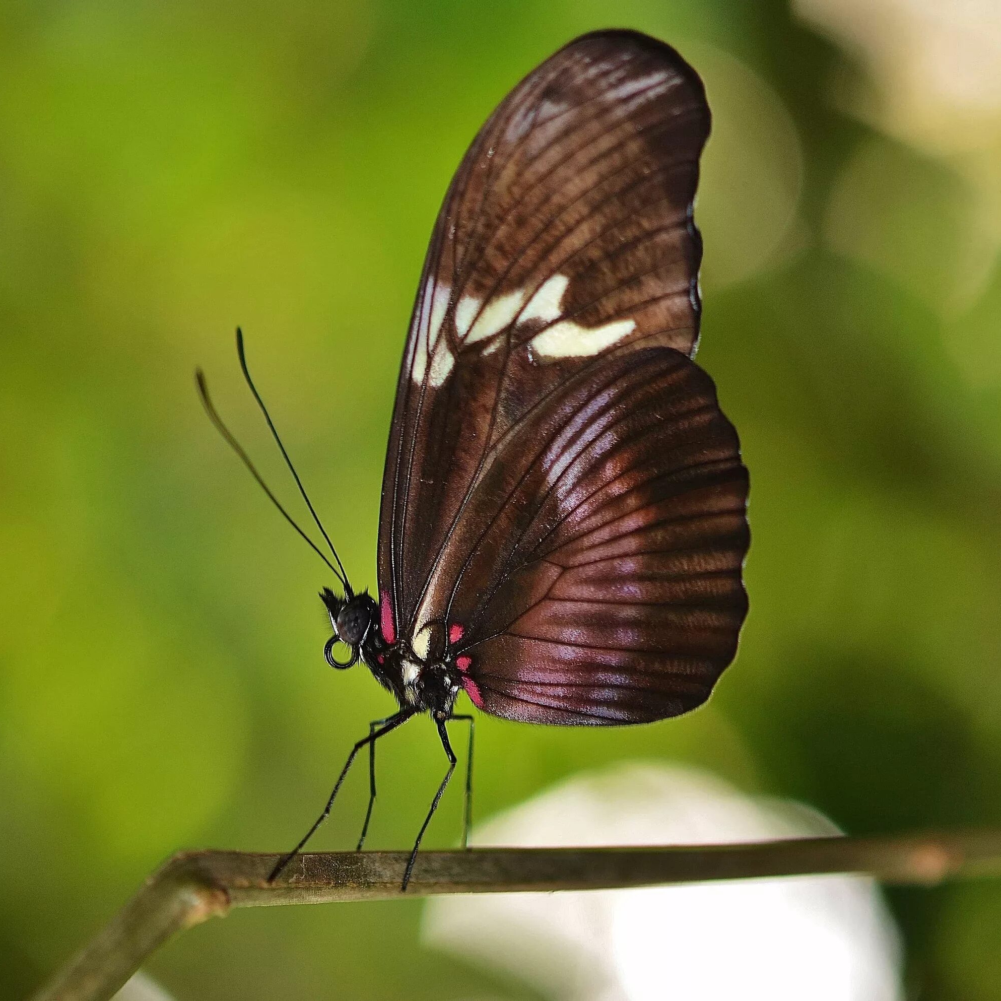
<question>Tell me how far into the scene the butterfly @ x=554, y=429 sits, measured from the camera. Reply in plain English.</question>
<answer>The camera is 9.3 centimetres from the butterfly @ x=554, y=429.</answer>
